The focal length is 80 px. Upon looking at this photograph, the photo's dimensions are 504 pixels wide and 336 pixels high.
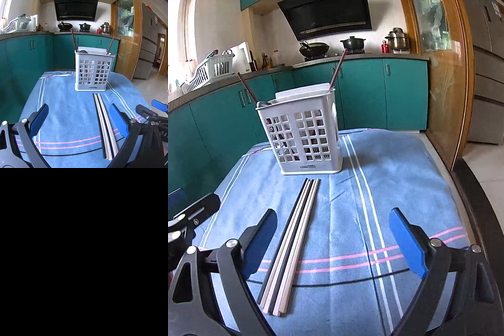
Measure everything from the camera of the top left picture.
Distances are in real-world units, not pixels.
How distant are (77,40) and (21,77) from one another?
113.2 centimetres

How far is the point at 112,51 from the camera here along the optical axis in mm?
1419

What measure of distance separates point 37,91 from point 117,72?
4.989 feet

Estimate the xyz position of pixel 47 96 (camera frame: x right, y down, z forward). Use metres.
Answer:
(-0.140, 0.049, 0.284)

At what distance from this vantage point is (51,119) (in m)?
0.208

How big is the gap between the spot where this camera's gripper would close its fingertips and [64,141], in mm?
122

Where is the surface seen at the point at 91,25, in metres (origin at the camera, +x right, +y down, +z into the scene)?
(0.218, -1.398, 1.517)

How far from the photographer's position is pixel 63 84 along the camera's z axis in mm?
355

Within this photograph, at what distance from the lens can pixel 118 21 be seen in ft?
3.930

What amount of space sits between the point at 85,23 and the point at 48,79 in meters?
1.549

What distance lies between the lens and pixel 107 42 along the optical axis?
132.1 centimetres

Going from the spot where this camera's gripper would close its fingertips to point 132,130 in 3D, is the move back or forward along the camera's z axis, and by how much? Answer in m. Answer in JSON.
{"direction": "back", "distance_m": 0.076}

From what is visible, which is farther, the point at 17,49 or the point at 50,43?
the point at 50,43

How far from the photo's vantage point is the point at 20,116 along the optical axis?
185mm

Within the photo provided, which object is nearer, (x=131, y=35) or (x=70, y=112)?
(x=70, y=112)

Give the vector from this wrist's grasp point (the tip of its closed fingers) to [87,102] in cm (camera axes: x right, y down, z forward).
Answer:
(2.1, 3.6, 14.9)

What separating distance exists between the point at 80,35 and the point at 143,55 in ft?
4.511

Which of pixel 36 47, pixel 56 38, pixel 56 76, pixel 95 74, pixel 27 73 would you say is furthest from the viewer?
pixel 56 38

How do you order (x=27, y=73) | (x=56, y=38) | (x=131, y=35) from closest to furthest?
(x=27, y=73), (x=131, y=35), (x=56, y=38)

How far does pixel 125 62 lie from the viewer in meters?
1.200

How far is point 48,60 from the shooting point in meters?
1.161

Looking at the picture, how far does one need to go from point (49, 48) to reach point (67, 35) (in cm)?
41.5

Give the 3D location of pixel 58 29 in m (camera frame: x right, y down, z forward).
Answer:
(-0.586, -1.288, 1.496)

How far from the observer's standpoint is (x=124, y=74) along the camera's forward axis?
1249 millimetres

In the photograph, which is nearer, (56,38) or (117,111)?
(117,111)

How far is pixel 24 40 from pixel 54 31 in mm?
1362

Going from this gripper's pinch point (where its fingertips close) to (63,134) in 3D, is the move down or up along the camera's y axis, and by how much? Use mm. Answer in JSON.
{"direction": "down", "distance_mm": 102}
